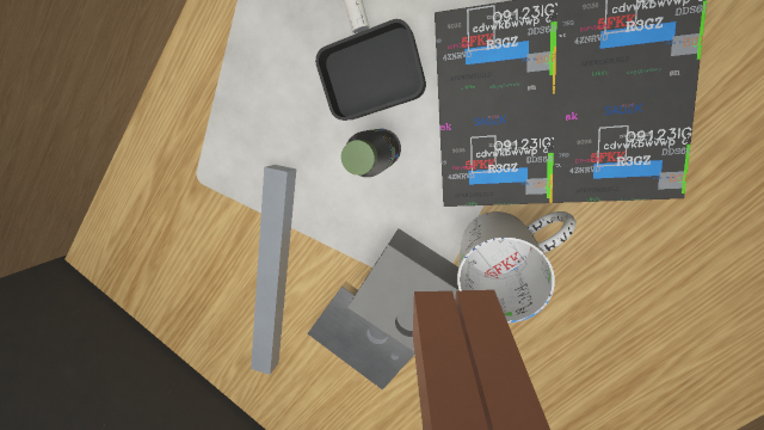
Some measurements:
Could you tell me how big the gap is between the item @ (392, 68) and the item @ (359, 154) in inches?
0.7 inches.
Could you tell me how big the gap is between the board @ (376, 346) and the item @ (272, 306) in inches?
1.7 inches.
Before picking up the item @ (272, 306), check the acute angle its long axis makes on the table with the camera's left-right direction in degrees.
81 deg.
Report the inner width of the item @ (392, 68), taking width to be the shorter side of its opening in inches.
2.7 inches.
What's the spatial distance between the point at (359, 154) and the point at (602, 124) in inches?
8.7 inches.
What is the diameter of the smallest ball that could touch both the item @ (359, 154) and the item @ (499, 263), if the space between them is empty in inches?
4.1 inches.
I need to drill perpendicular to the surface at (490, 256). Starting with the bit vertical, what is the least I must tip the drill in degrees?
0 deg.
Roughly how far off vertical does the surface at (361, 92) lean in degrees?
90 deg.
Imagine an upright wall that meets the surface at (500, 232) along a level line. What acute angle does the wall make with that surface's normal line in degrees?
90 deg.
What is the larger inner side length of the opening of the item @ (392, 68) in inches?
3.7 inches.
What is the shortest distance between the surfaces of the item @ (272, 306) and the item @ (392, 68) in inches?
3.3 inches.
